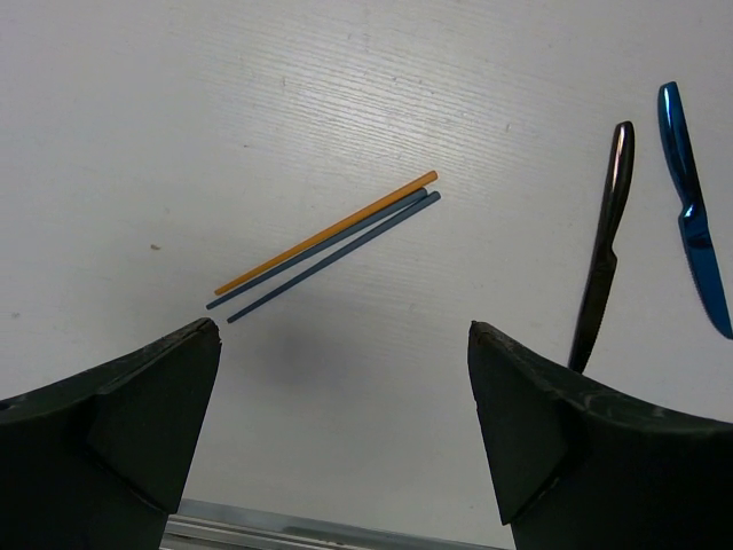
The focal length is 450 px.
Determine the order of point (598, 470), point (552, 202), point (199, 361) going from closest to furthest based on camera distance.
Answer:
point (598, 470) < point (199, 361) < point (552, 202)

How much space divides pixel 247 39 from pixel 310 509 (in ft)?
1.23

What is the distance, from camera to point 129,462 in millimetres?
93

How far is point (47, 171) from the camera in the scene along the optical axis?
0.32 m

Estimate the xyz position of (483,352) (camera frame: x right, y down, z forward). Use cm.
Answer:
(3.6, 2.1, 12.9)

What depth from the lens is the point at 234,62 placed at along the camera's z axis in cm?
31.2

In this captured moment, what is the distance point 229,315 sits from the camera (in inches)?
13.72

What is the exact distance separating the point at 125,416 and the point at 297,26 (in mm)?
299

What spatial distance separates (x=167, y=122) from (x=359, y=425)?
27.6cm

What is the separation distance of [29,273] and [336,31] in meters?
0.29

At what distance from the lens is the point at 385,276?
0.35 m

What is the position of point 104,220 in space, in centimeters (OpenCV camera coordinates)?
(-18.7, -4.3, 33.0)

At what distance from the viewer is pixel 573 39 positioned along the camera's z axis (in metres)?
0.32

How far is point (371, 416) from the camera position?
14.61 inches

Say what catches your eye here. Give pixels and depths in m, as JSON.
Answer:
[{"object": "blue knife", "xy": [693, 217], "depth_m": 0.348}, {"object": "orange chopstick", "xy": [326, 232], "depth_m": 0.338}, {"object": "black knife", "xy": [604, 264], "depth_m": 0.352}]

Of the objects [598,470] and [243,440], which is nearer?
[598,470]

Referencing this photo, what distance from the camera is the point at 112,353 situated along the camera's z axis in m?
0.35

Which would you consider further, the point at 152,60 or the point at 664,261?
the point at 664,261
